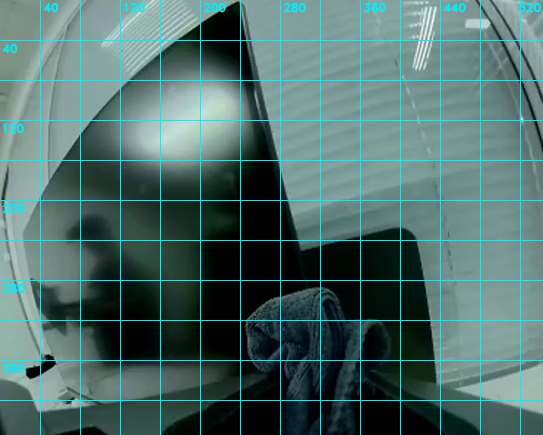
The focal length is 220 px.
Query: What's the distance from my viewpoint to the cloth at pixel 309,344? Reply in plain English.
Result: 8.2 cm.
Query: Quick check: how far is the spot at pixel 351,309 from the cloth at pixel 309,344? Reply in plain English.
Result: Roughly 19.0 cm in a straight line.
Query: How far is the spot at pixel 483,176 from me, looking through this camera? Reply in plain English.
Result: About 21.4 cm from the camera.
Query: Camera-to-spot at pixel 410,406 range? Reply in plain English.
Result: About 4.1 cm from the camera.
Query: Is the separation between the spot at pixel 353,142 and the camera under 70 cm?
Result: yep
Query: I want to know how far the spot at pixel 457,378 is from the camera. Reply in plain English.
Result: The depth is 21.1 cm.
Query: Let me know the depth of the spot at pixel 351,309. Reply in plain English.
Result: It's about 24.2 cm away.
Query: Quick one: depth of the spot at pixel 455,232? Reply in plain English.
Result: 23.4 cm from the camera.
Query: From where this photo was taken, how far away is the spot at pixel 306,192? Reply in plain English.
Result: That's 33.0 cm.
